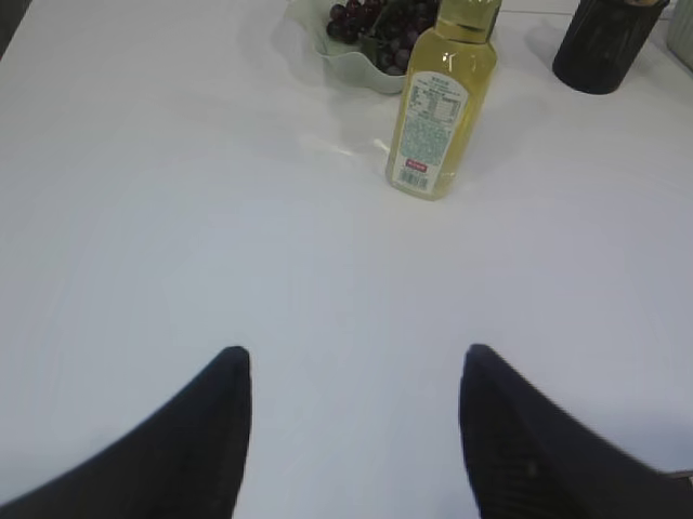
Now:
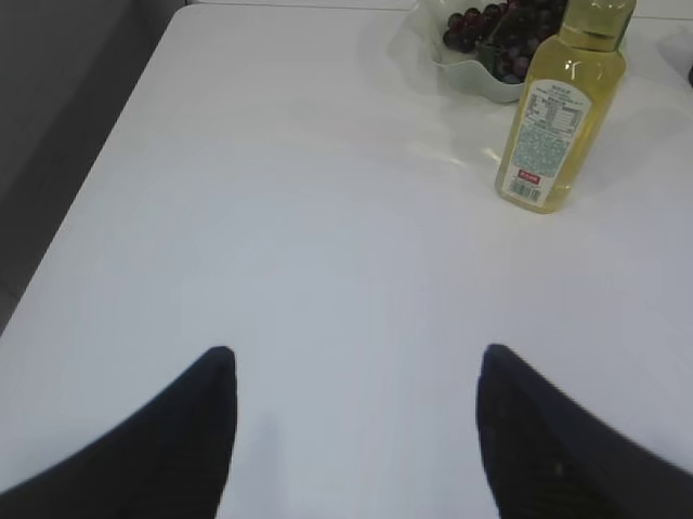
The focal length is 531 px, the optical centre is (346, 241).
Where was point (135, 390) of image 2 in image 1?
[11, 421]
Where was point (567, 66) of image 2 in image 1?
[445, 58]
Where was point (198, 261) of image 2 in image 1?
[76, 271]
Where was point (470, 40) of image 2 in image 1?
[353, 32]
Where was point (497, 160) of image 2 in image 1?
[386, 150]
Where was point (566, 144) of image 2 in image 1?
[448, 133]
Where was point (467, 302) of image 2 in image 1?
[365, 292]
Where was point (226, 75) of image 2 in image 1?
[96, 66]
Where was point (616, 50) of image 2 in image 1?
[487, 42]
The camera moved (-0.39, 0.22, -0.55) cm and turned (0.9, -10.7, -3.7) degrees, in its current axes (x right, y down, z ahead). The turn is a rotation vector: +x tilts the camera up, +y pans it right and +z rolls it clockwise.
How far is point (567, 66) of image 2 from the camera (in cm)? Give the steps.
In image 1: (445, 58)
Lens distortion: small
Corrected for the turn = (445, 58) rotated by (-0.9, 10.7, 3.7) degrees = (564, 68)
Disparity in x = 564 - 567 = -3 px, too small to triangulate
Depth ≈ 34.6 cm
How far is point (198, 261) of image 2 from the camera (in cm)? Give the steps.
In image 1: (76, 271)
Lens distortion: small
Corrected for the turn = (76, 271) rotated by (-0.9, 10.7, 3.7) degrees = (190, 264)
Disparity in x = 190 - 198 = -8 px, too small to triangulate
Depth ≈ 42.6 cm
